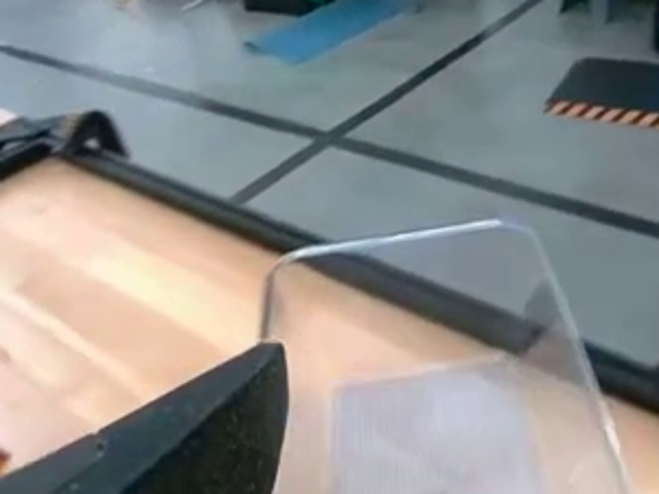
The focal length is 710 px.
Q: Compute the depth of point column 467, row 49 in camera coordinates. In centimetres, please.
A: 306.7
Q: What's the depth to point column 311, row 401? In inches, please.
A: 18.4
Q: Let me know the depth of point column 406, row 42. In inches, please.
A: 127.1
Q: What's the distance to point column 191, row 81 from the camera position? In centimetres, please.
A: 327.3
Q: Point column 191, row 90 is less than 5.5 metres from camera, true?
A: Yes.
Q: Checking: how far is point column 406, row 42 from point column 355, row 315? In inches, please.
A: 114.1
